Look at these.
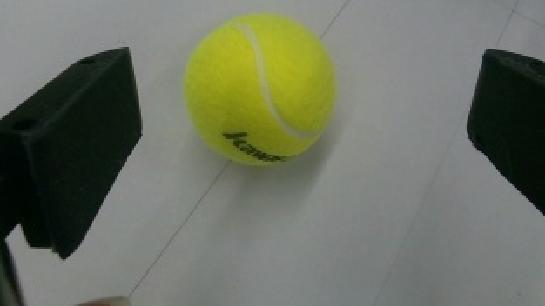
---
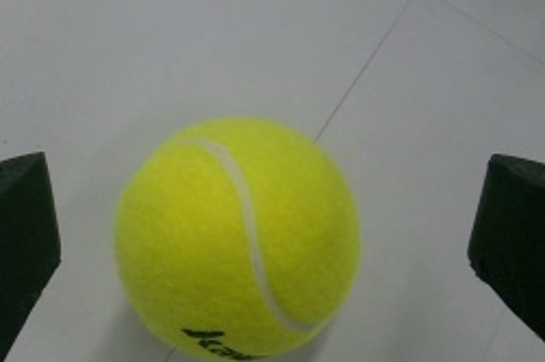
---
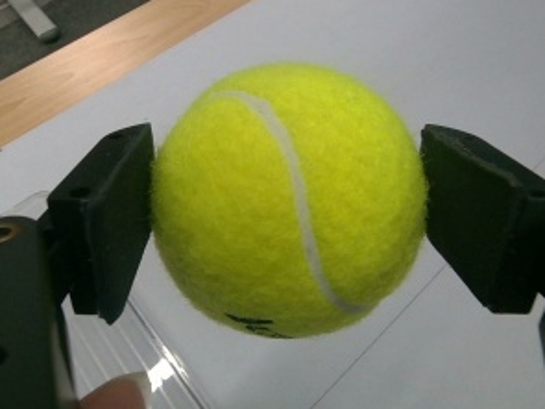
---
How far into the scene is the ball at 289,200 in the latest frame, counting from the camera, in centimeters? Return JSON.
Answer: {"value_cm": 6.4}
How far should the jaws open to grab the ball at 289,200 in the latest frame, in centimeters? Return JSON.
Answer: {"value_cm": 5.4}
